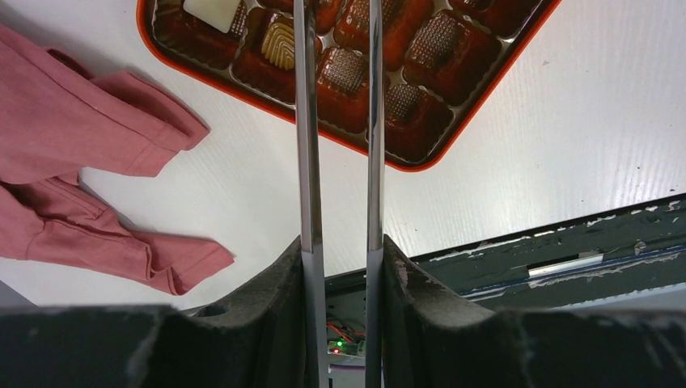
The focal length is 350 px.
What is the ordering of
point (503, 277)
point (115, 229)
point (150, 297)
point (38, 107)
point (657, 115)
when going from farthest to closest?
1. point (150, 297)
2. point (503, 277)
3. point (115, 229)
4. point (657, 115)
5. point (38, 107)

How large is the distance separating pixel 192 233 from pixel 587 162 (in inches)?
13.88

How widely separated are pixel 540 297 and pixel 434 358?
38.1cm

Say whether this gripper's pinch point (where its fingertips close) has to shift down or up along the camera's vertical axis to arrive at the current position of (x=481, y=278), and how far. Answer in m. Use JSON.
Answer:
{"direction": "down", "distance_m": 0.067}

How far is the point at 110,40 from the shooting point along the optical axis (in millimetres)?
233

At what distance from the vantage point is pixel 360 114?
0.23 metres

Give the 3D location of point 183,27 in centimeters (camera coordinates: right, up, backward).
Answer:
(-9.7, 9.9, -20.4)

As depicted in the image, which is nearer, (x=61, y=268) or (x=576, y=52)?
(x=576, y=52)

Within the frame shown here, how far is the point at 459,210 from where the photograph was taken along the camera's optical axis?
0.31 metres

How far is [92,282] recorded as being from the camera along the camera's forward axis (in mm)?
377

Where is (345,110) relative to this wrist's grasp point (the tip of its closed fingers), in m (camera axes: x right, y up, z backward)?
(0.000, 0.074, -0.080)

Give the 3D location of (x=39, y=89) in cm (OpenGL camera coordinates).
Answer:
(-19.5, 6.7, -21.9)

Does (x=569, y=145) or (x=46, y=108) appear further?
(x=569, y=145)

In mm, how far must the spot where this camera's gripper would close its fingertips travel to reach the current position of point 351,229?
179

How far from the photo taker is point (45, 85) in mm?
219

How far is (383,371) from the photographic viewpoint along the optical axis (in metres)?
0.10

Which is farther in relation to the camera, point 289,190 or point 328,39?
point 289,190

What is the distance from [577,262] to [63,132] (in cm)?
44.5

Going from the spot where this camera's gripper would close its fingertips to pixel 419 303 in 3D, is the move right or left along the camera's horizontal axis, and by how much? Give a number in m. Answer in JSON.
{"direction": "right", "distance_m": 0.017}

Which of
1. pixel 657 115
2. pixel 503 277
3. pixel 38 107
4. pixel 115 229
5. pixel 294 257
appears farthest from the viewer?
pixel 503 277

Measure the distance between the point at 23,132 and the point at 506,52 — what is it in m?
0.30

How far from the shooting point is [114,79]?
0.24m

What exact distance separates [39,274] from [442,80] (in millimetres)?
445

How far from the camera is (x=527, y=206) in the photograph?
307mm

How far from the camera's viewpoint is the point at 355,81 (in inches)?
9.37

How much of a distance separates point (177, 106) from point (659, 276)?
46.9cm

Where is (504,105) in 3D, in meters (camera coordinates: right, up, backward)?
(0.114, 0.066, -0.254)
